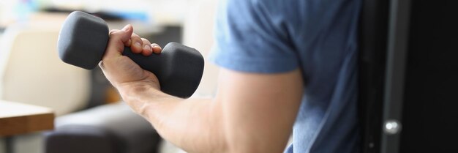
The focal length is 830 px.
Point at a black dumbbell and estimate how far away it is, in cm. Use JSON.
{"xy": [164, 65], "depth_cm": 122.1}
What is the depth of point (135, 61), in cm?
121.5
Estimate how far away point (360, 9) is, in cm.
102.6
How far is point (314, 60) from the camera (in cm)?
102.6
